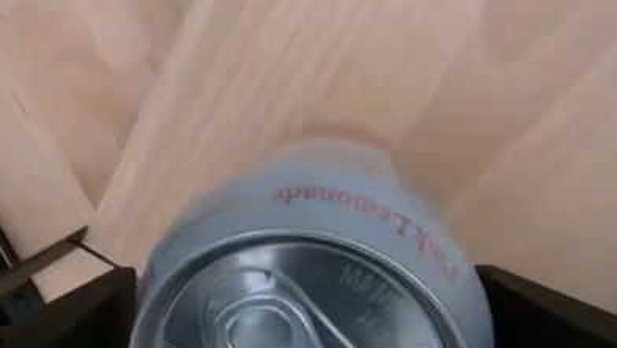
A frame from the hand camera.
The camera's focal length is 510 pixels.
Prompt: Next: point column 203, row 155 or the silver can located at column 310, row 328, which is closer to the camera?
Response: The silver can located at column 310, row 328 is closer.

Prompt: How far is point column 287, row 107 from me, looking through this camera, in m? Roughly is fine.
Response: About 0.19 meters.

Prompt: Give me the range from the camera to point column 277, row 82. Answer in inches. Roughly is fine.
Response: Depth: 7 inches.

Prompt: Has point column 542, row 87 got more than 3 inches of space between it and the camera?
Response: Yes

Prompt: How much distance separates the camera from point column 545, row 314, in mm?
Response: 84 millimeters from the camera.

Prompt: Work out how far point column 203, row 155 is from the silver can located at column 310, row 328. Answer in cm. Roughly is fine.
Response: My estimate is 12 centimeters.

